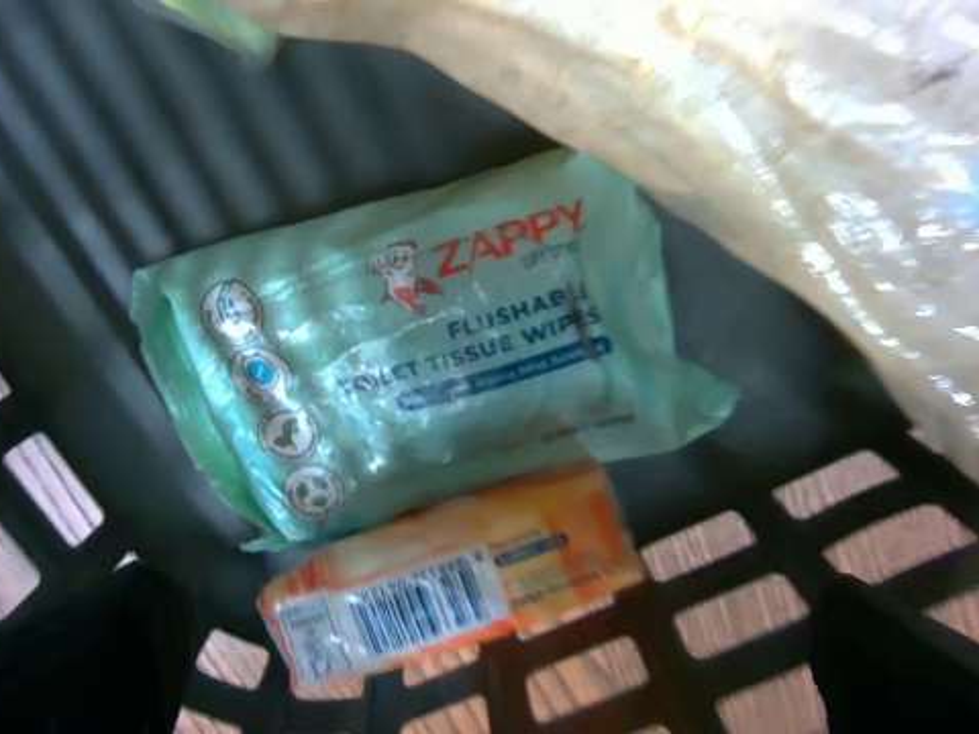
x, y, z in inches of the small orange packet relative to the camera (x right, y down, z forward)? (0.0, 1.5, 5.1)
Write the position of the green wipes pack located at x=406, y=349 relative to the camera as x, y, z, in inches, using the axes x right, y down, z forward. (-0.8, -0.2, 5.8)
